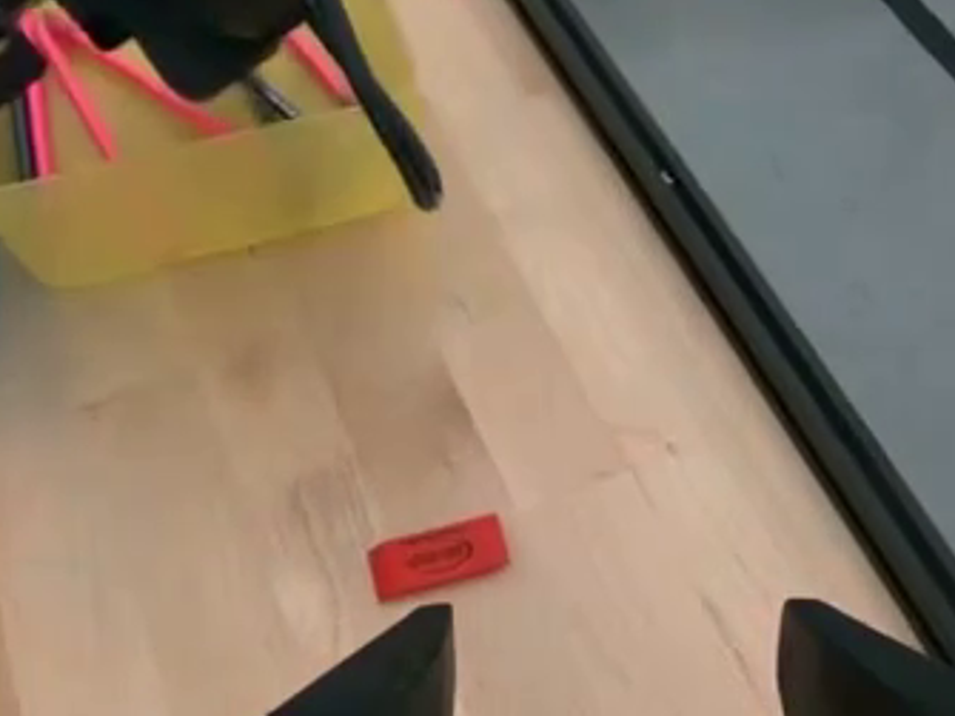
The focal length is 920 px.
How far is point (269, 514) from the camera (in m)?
0.350
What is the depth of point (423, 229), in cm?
41.4
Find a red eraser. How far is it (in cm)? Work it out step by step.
Pixel: (437, 557)
Endpoints: (370, 576), (506, 541)
Size in the image = √((506 − 370)² + (576 − 541)²) = 140 px
Physical size ≈ 5.1 cm
Depth = focal length × physical size ÷ size in the image = 920 × 5.1 ÷ 140 = 33.5 cm
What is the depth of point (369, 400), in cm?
37.4
